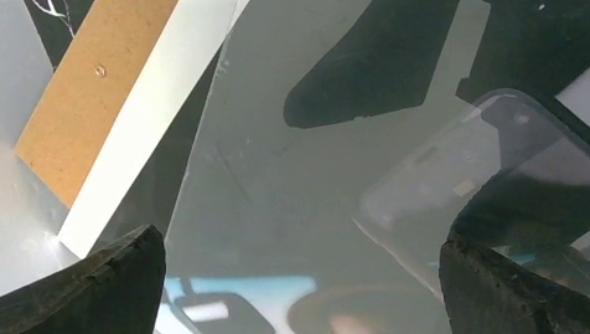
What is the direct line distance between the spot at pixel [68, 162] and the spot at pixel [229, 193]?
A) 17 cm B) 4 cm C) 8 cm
C) 8 cm
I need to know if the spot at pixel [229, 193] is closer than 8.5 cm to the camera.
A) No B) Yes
A) No
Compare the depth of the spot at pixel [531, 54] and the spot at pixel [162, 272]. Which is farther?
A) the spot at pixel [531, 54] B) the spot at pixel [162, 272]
B) the spot at pixel [162, 272]
